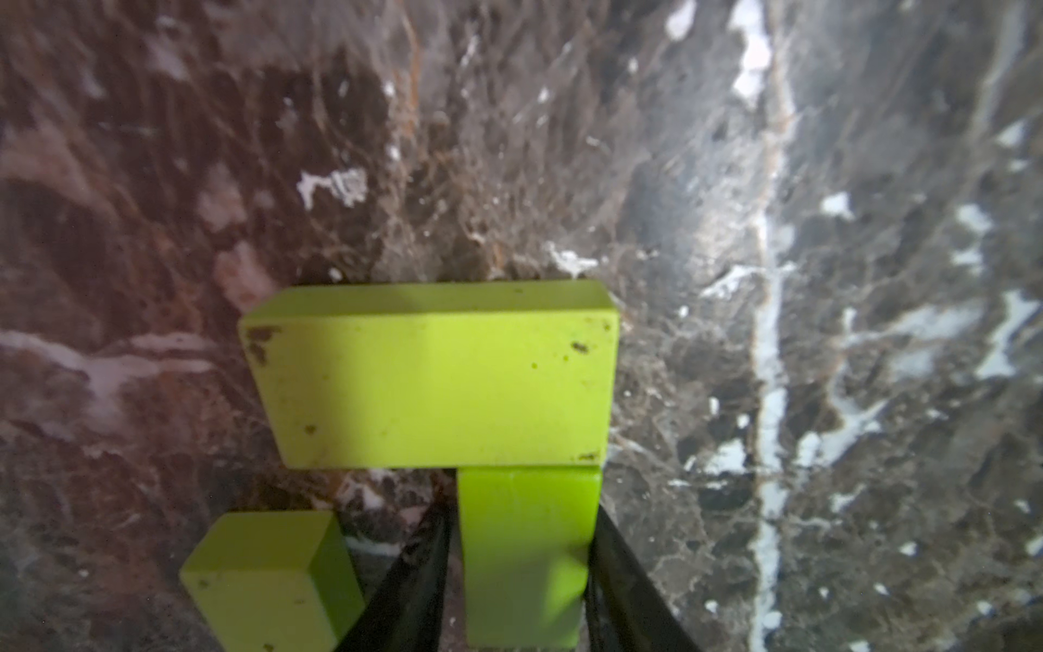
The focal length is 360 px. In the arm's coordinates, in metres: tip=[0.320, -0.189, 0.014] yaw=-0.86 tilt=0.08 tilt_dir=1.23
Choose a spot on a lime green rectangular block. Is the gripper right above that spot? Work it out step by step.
Lime green rectangular block: pixel (527, 510)
Going straight down, the gripper lands at: (512, 523)
Error right in the picture ≈ 0.003 m
Error up in the picture ≈ 0.021 m
Picture right, in the arm's axes = (cos(yaw), sin(yaw)) = (cos(-0.86), sin(-0.86)) = (0.652, -0.758)
Picture up, in the arm's axes = (-sin(yaw), cos(yaw)) = (0.758, 0.652)
Move = error right × picture right + error up × picture up = 0.003 × (0.652, -0.758) + 0.021 × (0.758, 0.652) = (0.018, 0.011) m
New position = tip + move = (0.320, -0.189) + (0.018, 0.011) = (0.338, -0.178) m
Distance to move = √(0.018² + 0.011²) = 0.021 m
Lined up (within 0.02 m)? 0.021 ≥ 0.02, so no
